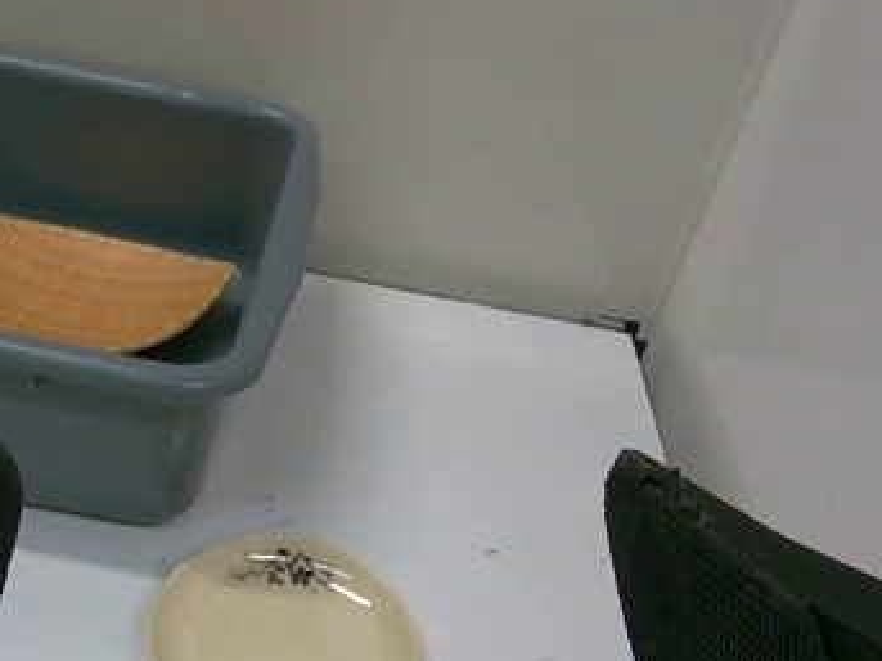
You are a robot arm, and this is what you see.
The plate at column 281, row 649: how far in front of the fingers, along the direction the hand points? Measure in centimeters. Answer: 14.9 cm
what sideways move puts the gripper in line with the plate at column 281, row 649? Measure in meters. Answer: left by 0.033 m
